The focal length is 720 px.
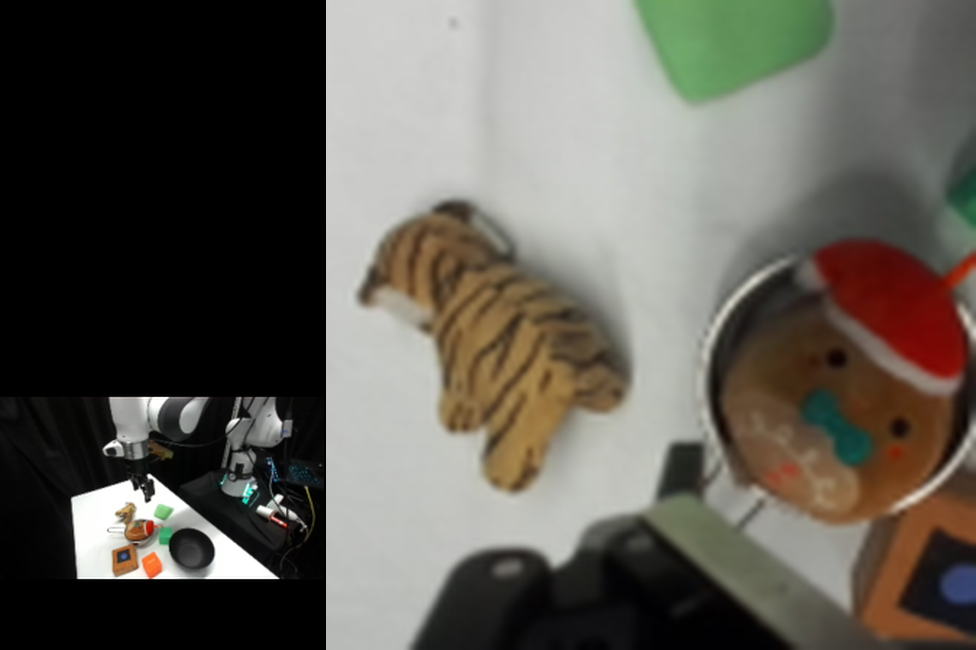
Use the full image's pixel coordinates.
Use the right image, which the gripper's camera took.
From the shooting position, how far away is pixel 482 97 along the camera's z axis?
14.83 inches

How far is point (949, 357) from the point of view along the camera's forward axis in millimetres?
284

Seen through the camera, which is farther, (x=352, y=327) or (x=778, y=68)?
(x=352, y=327)

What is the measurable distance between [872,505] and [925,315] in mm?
86

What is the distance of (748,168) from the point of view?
35.5cm

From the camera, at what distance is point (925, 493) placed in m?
0.33

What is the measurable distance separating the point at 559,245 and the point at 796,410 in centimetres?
16.2

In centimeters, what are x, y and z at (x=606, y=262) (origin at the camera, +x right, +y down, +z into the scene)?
(-2.2, -3.2, 38.2)

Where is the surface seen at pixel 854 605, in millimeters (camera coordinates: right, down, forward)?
(110, 153, 370)

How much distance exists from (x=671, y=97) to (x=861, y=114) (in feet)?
0.30

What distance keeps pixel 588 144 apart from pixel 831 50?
12.6 cm

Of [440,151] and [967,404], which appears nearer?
[967,404]

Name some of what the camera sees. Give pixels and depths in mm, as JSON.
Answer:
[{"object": "pan", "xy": [724, 351], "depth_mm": 336}, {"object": "potato", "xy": [849, 392], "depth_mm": 284}]

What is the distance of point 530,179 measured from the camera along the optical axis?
381mm

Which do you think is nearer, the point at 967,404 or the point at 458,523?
the point at 967,404

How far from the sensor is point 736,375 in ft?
1.02

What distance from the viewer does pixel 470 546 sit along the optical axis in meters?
0.44

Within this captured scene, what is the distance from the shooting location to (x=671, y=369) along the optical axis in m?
0.39
